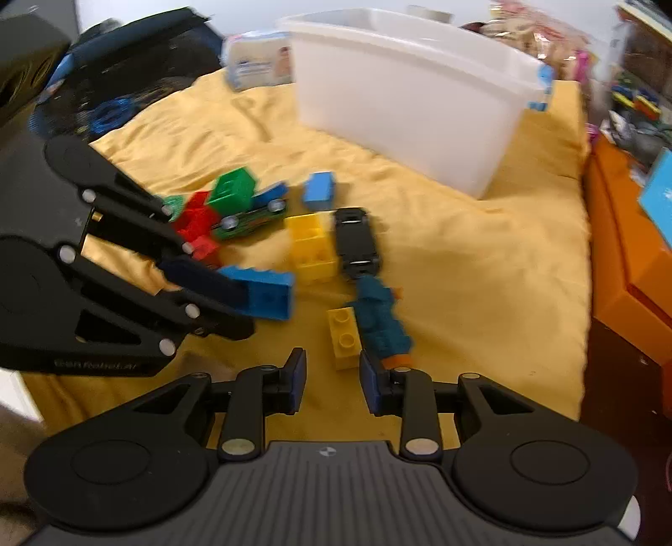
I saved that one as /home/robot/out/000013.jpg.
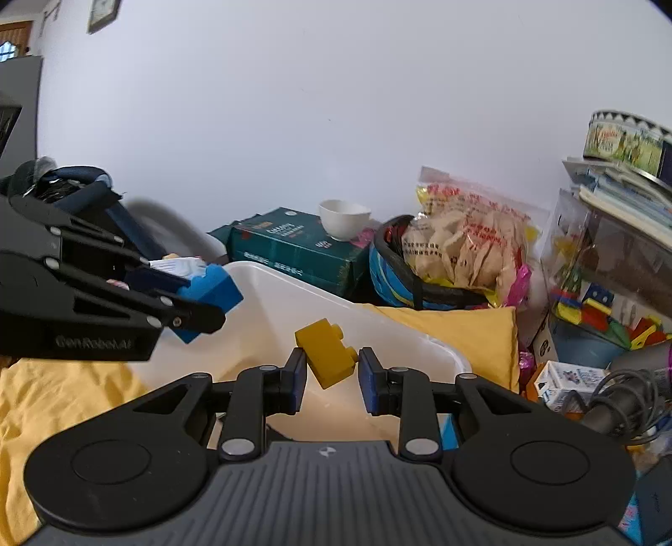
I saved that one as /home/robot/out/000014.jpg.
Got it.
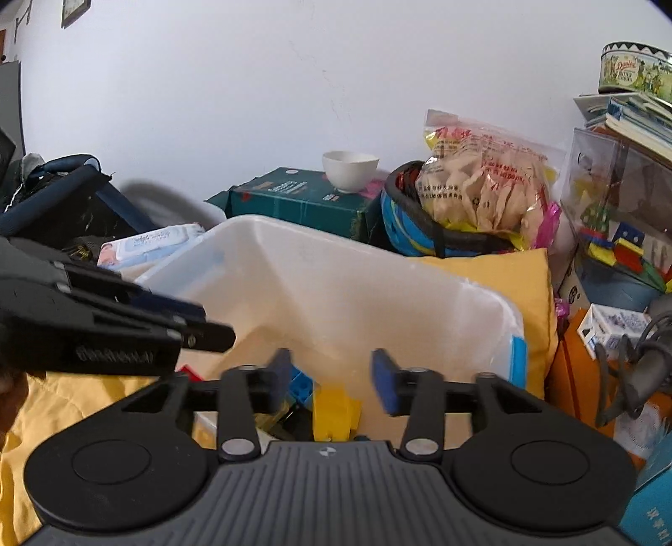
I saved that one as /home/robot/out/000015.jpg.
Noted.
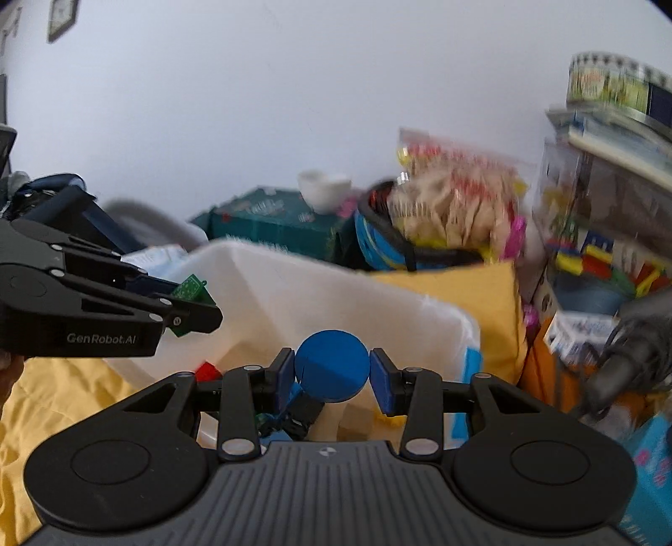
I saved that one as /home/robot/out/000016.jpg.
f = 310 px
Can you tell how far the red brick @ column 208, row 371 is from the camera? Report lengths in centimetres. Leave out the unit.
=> 31.8
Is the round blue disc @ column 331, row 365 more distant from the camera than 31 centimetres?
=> Nope
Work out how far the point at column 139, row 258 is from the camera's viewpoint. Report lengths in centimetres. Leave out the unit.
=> 36.9
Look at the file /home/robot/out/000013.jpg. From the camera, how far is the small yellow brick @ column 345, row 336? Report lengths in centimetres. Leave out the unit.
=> 17.4
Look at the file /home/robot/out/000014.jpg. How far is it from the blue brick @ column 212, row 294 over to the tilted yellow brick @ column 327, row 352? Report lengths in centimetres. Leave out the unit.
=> 8.1
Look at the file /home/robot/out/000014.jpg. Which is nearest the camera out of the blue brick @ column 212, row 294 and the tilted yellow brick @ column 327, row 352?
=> tilted yellow brick
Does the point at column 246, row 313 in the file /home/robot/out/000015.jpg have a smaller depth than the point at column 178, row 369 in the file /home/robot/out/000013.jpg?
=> Nope
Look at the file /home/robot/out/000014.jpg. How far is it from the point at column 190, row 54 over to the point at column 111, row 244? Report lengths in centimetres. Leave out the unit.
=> 87.6
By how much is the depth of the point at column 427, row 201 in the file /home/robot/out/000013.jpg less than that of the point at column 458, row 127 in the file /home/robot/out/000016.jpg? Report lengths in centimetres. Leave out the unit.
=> 25.6
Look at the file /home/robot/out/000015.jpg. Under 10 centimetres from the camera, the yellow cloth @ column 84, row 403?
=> Nope
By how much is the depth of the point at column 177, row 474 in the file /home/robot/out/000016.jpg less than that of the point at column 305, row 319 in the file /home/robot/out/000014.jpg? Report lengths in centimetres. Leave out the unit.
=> 29.4
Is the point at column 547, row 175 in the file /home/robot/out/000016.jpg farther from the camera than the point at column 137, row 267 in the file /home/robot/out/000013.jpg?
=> Yep
